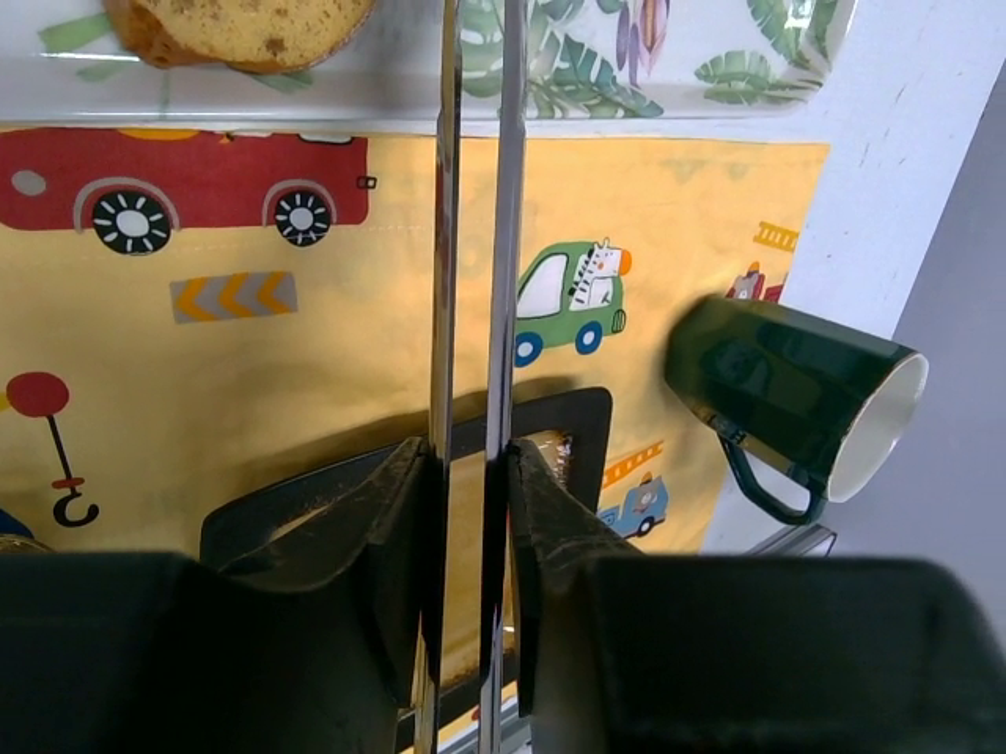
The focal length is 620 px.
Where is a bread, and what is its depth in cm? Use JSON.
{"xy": [253, 35], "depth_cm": 14.4}
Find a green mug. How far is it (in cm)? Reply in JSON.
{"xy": [802, 391], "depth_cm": 29.2}
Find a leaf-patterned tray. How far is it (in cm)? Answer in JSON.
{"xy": [609, 58], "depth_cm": 23.9}
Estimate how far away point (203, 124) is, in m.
0.168
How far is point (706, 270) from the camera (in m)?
0.349
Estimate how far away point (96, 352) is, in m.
0.176
